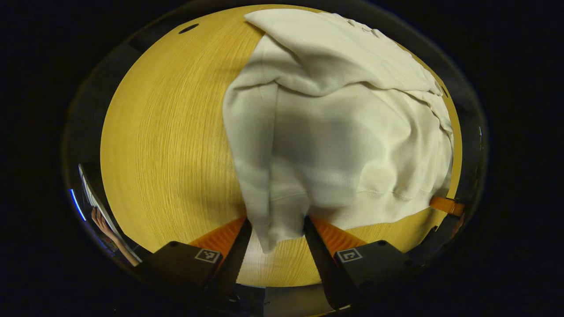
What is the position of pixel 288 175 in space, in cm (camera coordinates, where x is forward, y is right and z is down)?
(13.9, 0.8, 1.5)

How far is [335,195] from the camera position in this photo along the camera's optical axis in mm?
135

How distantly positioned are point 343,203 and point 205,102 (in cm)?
20.6

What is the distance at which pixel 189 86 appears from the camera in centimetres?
13.1

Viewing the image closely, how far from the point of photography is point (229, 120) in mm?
125

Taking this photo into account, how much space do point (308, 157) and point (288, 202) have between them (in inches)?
2.20

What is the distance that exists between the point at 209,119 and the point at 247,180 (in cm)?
8.7

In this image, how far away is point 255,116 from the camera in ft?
0.417

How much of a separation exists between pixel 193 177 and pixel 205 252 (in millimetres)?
124

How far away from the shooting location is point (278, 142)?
0.136m

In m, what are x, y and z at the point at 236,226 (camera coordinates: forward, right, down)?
(0.116, -0.042, 0.069)

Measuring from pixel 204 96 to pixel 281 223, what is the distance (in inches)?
7.56

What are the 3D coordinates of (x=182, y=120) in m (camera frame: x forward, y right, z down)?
(0.139, -0.125, -0.060)

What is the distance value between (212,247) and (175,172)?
0.442 ft

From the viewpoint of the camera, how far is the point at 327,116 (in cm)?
12.7

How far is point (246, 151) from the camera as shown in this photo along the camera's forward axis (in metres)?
0.131

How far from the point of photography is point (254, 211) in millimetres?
135

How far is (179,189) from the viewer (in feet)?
0.508
